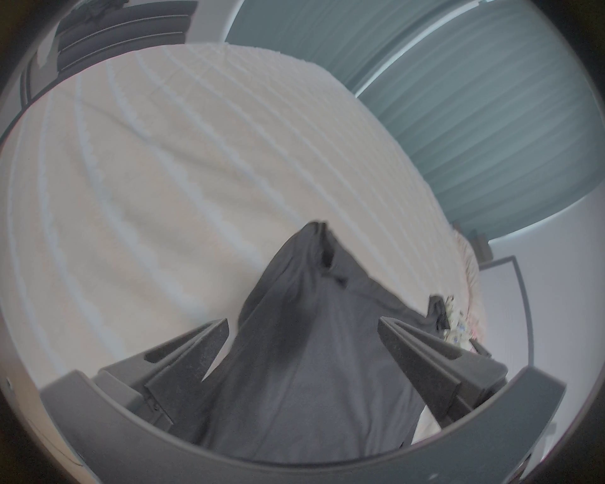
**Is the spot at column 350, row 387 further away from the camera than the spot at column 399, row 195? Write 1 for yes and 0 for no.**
0

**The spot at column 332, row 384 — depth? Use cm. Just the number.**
15.0

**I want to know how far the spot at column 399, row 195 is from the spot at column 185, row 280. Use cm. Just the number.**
55.1

